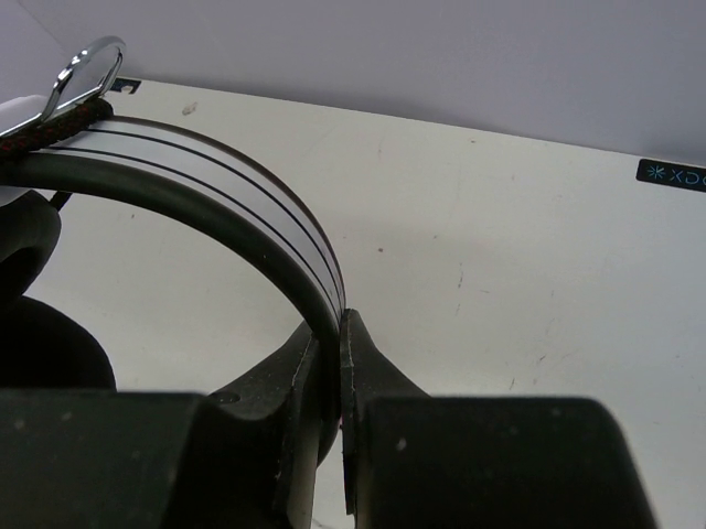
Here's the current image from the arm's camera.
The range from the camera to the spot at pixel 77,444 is 1.3 inches.
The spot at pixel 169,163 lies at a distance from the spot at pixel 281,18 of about 22.7 inches.
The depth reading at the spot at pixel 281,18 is 22.5 inches.
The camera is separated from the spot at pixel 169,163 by 3.7 inches.
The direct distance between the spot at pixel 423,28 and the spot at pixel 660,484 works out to 21.3 inches.
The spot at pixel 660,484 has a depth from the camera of 16.0 inches.
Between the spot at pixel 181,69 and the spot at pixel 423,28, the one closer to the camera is the spot at pixel 423,28.
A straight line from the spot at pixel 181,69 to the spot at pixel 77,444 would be 34.7 inches long.
